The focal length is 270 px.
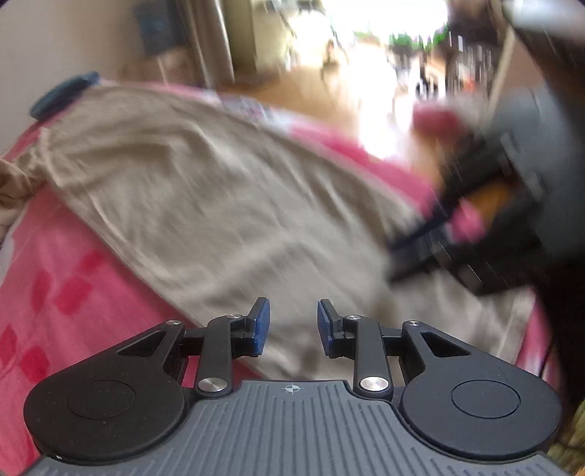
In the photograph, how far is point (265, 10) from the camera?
1317 millimetres

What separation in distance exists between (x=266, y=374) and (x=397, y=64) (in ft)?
6.216

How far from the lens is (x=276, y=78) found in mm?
1626

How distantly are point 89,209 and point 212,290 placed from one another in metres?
0.186

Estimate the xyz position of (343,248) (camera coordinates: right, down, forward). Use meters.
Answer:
(0.036, 0.004, 0.194)

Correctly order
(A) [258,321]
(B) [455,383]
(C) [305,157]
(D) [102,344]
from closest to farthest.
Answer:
(B) [455,383], (A) [258,321], (D) [102,344], (C) [305,157]

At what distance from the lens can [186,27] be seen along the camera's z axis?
1137mm

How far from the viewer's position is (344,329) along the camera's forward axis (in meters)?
0.101

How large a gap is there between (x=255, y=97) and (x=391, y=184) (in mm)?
1474

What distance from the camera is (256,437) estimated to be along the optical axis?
0.146ft

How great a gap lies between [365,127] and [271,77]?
2.713 feet

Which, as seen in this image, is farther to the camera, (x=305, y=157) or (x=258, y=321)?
(x=305, y=157)

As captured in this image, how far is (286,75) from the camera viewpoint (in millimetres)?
1649

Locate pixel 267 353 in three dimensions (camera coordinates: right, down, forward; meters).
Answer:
(-0.015, 0.064, 0.152)

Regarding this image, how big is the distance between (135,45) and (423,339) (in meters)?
1.960

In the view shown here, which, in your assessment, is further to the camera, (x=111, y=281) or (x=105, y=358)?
(x=111, y=281)

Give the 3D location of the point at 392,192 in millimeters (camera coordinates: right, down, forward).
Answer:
(88, -46, 232)

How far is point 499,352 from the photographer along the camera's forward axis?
0.456 ft

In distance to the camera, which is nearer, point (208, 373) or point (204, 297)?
point (208, 373)

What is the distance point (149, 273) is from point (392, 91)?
1.841 meters

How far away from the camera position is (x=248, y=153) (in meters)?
0.256

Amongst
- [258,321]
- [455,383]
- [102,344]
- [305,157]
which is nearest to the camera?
[455,383]

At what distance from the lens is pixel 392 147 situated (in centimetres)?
114.1
